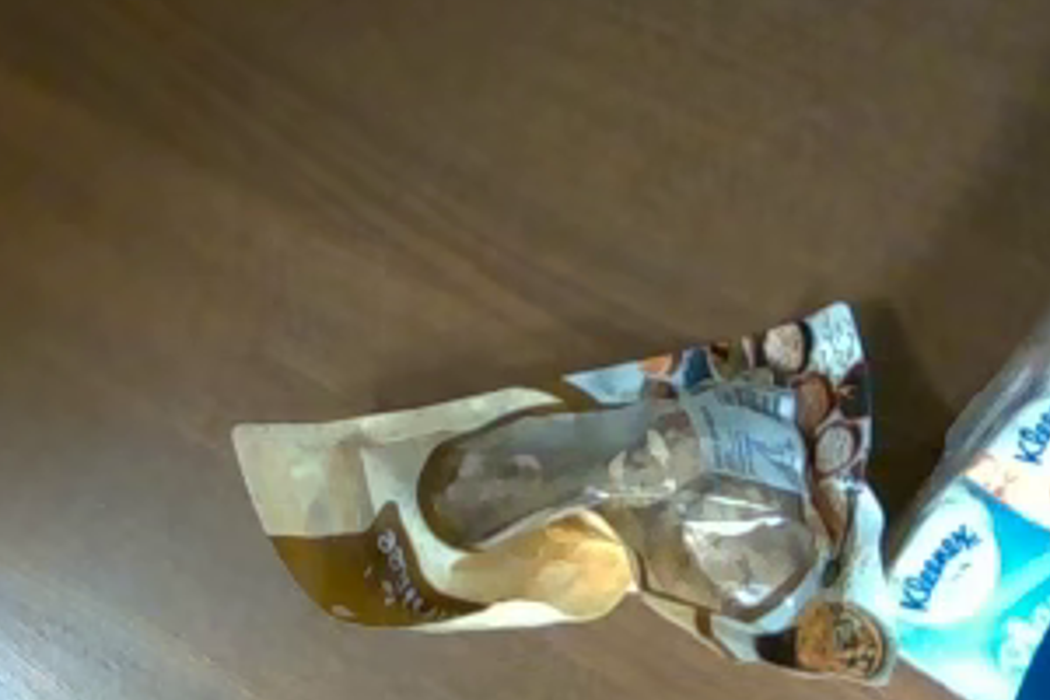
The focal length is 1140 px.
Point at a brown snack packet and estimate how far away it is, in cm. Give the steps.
Position in the image: (652, 477)
Opposite edges: (320, 601), (869, 490)
Apparent span = √((869 - 320)² + (601 - 490)²) = 560 px
Physical span ≈ 18.0 cm
Distance = focal length × physical span / apparent span = 1140 × 18.0 / 560 = 36.6 cm
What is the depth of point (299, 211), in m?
0.464
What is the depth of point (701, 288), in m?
0.418
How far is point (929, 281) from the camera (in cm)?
39.9
